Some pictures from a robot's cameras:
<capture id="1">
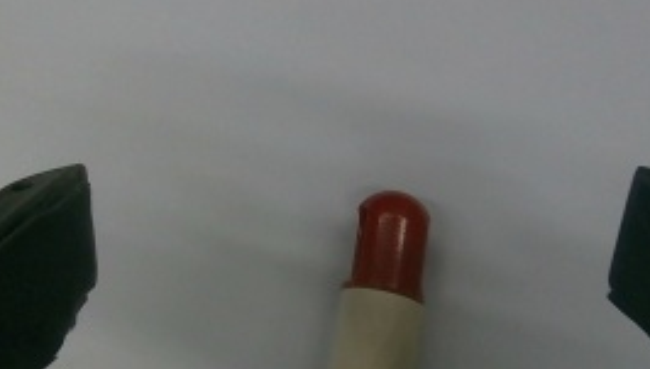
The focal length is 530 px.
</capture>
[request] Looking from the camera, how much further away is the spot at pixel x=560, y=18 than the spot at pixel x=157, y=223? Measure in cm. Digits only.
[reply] 3.7
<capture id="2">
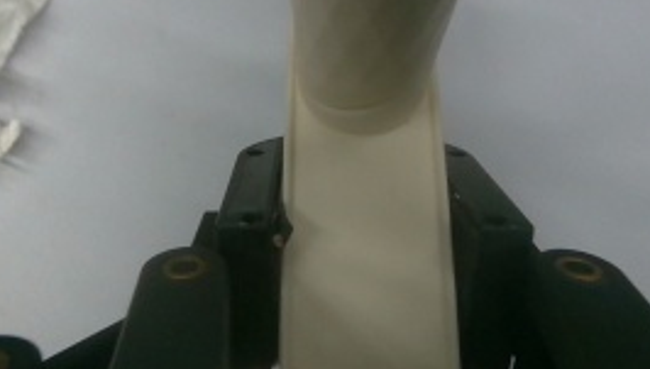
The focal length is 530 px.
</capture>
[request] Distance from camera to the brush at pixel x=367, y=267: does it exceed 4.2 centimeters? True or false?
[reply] true
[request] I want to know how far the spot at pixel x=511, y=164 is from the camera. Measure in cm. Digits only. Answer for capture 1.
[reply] 18.5
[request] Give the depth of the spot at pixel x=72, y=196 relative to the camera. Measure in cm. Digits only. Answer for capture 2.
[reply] 17.4
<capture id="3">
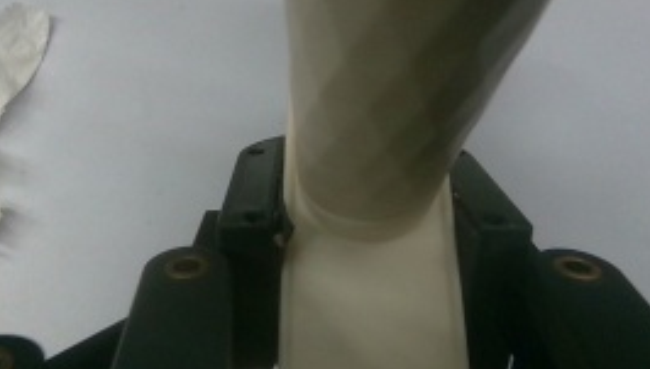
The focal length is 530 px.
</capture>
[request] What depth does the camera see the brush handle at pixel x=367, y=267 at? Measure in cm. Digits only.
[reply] 8.0
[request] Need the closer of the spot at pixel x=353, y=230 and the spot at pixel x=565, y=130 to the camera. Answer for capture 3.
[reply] spot at pixel x=353, y=230
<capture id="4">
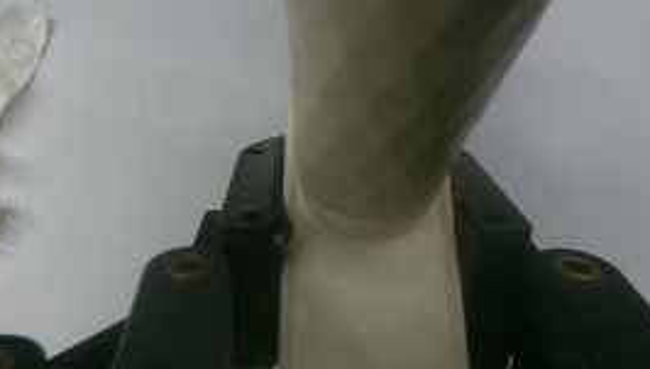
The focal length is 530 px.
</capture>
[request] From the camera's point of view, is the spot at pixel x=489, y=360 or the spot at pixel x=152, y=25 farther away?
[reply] spot at pixel x=152, y=25
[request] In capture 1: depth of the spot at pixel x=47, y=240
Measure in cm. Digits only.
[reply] 7.2
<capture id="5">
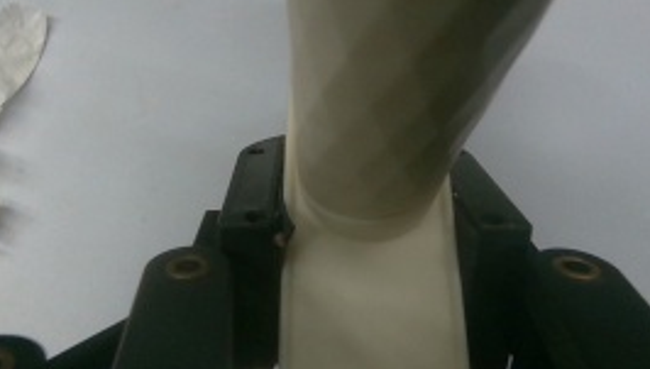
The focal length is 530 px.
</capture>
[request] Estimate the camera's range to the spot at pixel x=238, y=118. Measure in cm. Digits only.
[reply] 19.1
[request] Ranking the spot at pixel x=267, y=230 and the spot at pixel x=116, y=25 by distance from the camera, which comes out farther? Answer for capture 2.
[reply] spot at pixel x=116, y=25
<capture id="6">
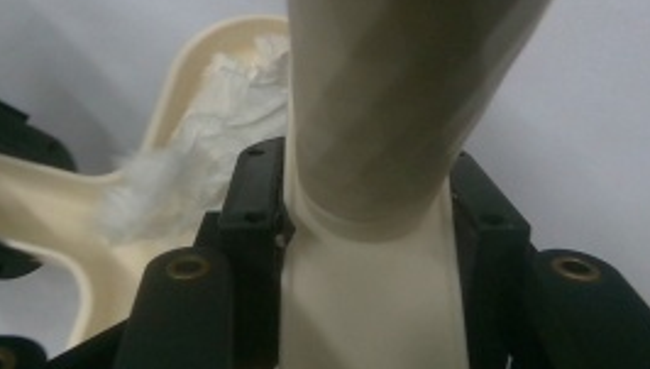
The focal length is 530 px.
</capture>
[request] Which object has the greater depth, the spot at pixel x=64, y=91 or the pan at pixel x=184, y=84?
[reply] spot at pixel x=64, y=91
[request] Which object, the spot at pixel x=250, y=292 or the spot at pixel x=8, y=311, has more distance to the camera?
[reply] spot at pixel x=8, y=311
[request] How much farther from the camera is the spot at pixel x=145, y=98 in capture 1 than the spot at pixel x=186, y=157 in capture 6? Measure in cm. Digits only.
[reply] 3.6
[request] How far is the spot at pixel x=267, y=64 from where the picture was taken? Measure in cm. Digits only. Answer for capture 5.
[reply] 20.0
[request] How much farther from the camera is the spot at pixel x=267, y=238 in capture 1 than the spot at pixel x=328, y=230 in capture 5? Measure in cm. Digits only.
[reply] 8.8
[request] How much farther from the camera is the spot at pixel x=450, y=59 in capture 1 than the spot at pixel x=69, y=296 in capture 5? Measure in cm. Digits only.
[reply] 3.4
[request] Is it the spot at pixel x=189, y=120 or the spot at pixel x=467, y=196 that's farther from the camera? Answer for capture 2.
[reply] spot at pixel x=189, y=120
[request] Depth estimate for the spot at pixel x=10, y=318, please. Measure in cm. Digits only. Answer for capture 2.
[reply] 16.0
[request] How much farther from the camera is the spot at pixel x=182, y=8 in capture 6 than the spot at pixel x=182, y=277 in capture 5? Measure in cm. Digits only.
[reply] 14.9
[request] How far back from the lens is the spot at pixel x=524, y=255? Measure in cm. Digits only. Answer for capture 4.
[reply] 7.9
